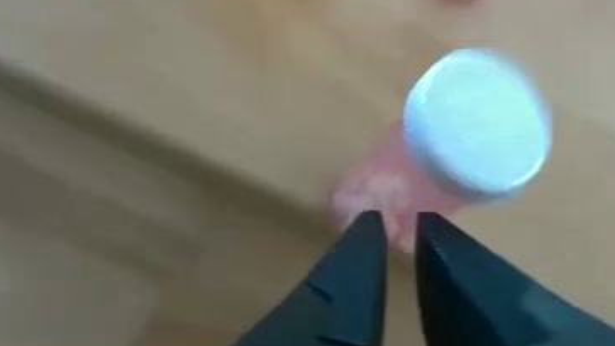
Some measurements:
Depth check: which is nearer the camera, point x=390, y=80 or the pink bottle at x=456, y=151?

The pink bottle at x=456, y=151

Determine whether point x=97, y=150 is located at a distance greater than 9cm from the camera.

Yes

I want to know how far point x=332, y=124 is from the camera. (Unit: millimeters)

157mm

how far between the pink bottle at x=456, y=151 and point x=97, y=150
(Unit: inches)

5.0in

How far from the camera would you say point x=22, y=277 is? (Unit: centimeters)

16.7cm

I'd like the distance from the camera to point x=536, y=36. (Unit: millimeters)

189mm

